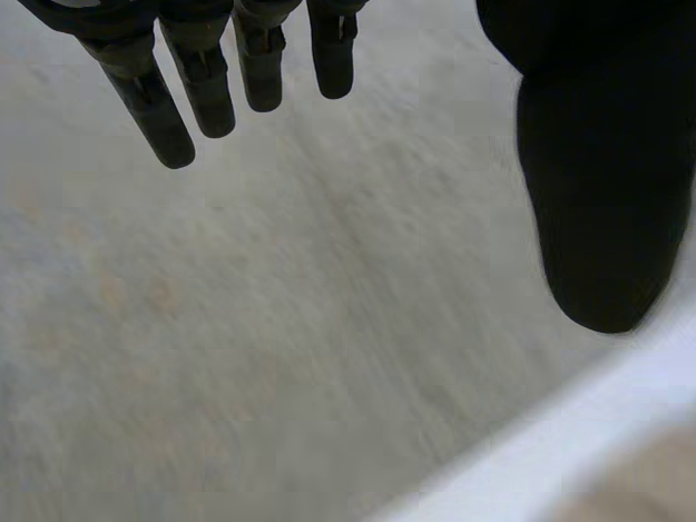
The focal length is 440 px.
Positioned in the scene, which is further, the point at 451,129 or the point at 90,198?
the point at 451,129

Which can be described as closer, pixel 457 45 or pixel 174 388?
pixel 174 388

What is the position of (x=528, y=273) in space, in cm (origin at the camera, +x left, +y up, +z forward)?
(-28.5, -1.9, 68.8)

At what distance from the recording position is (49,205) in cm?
55.9

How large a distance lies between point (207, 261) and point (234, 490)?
29.4 cm

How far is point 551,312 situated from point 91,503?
677 millimetres

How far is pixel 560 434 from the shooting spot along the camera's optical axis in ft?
2.073

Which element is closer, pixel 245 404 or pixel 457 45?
pixel 245 404

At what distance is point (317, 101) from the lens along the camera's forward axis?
2.195ft

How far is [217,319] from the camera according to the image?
57.5 centimetres

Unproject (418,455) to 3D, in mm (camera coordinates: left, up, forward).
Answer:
(-96, -268, 596)

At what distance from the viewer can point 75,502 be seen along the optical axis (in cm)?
50.2

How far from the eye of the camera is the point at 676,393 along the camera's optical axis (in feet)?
1.931

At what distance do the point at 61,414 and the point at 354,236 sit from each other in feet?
1.418

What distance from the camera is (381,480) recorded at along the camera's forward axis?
579 millimetres

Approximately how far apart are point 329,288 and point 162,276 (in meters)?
0.222

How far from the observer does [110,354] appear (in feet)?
1.771

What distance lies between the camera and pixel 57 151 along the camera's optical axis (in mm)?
573

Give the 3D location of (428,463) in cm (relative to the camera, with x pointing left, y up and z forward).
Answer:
(-11.0, -27.9, 59.7)

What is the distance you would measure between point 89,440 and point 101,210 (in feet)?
0.938

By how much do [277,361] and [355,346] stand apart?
0.356 feet
